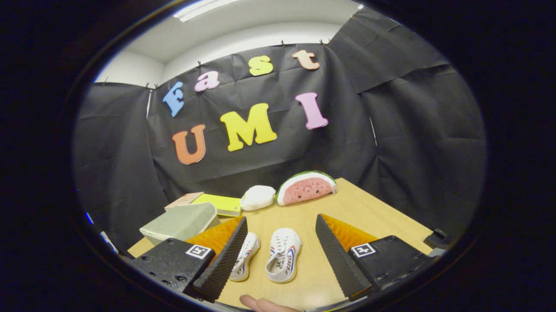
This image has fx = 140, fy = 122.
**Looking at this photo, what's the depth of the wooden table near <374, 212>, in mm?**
360 millimetres

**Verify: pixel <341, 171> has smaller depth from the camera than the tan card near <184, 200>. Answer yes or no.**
no

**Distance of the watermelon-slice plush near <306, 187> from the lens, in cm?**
61.9 centimetres

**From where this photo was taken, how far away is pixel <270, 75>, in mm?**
841 millimetres

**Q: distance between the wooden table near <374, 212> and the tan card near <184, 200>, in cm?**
85.9 centimetres

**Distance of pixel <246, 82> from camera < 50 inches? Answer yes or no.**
yes

